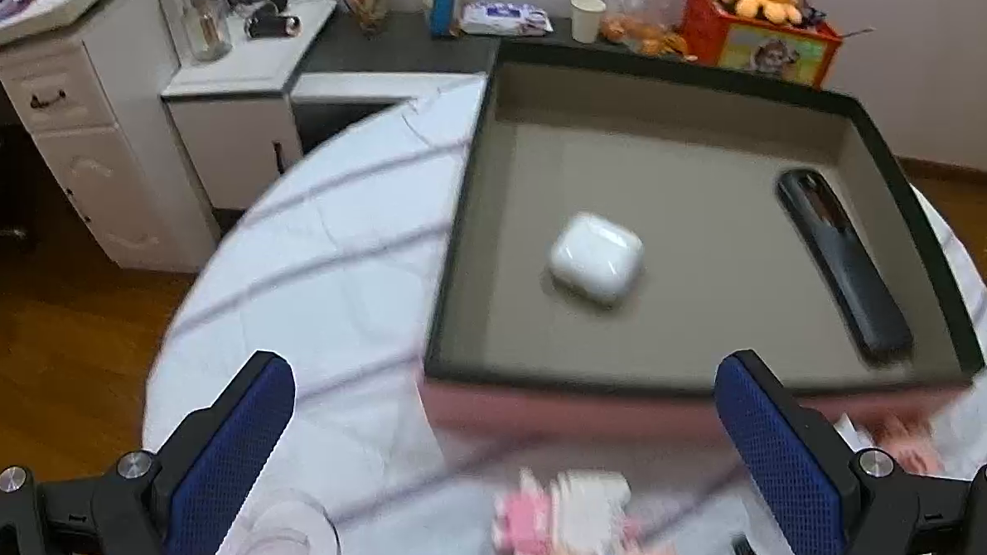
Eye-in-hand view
If the camera were pointing due north, would the remote be east or west of the paper cup?
east
Would it be wrong to say the remote is in the left half of the picture?
yes
With +z pointing forward from the camera, does the remote have the greater z coordinate compared with the paper cup?
no
